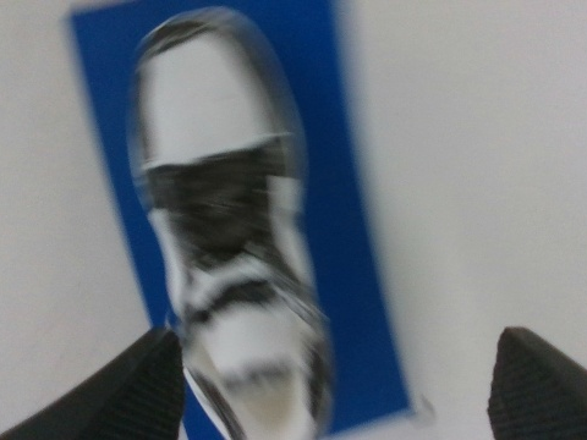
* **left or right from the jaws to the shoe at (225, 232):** Left
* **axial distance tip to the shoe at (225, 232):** 0.064 m
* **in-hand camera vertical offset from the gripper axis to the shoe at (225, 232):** Up by 0.005 m
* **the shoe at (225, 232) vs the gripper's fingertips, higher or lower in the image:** Higher
